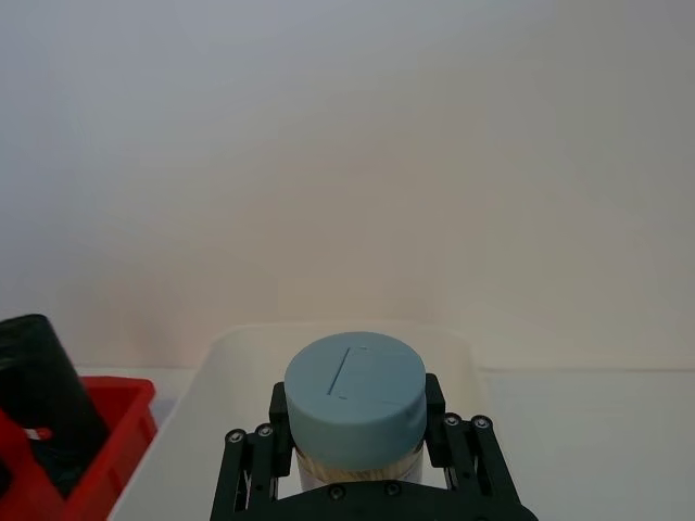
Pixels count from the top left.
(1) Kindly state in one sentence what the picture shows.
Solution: The picture shows a black gripper grasping a container with a blue lid, with a white bin and a red bin nearby.
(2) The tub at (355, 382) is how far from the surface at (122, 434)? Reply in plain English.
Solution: It's about 26.6 cm.
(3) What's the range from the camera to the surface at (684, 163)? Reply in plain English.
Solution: About 33.0 cm.
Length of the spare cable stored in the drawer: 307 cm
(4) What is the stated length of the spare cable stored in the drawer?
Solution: The stated length of the spare cable is 307 cm.
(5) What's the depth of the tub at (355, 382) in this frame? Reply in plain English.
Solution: 13.1 cm, roughly.
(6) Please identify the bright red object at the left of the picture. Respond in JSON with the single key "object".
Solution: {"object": "bin"}
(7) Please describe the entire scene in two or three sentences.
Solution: A black gripper holds a container with a light blue, round lid above or within a white bin. To the left is a red bin holding dark items. A plain, pale wall fills the background.
